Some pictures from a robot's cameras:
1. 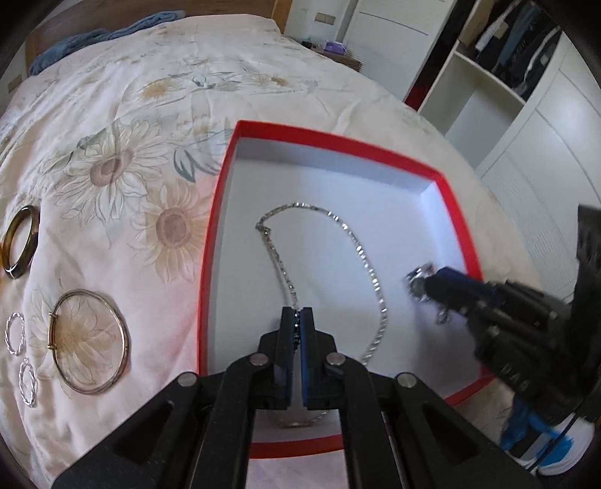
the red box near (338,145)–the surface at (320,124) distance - 0.087 m
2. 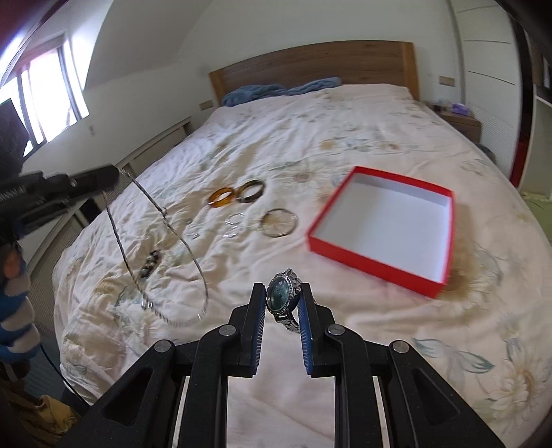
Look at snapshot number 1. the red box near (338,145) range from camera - 0.179 m
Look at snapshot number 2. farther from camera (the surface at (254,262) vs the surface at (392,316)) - the surface at (254,262)
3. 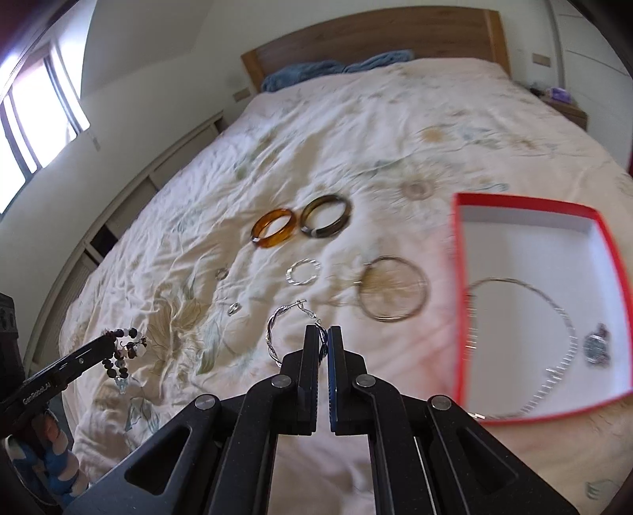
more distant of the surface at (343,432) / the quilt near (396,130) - the quilt near (396,130)
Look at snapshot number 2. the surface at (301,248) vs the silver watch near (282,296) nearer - the silver watch near (282,296)
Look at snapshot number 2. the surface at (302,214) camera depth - 0.399 m
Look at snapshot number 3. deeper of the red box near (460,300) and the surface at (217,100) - the surface at (217,100)
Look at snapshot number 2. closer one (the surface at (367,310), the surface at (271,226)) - the surface at (367,310)
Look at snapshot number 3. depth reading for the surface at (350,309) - 0.230 m
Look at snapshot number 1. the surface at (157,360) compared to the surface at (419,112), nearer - the surface at (157,360)
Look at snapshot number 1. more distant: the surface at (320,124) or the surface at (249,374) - the surface at (320,124)
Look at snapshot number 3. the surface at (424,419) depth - 0.063 m
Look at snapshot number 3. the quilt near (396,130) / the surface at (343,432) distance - 0.535 m
